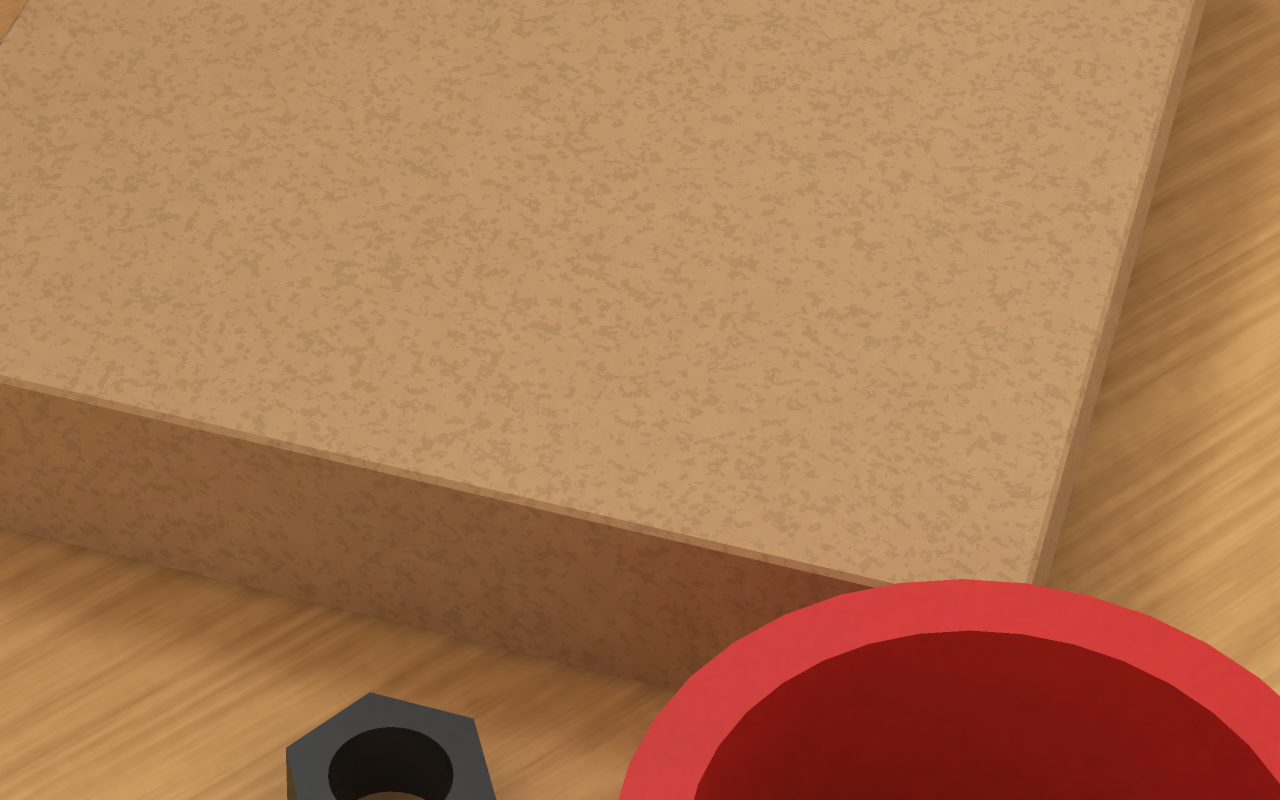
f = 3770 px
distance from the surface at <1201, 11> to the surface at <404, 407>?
approx. 7.2 in

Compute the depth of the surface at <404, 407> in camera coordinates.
approx. 20.7 in

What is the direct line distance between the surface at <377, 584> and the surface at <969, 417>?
approx. 3.4 in

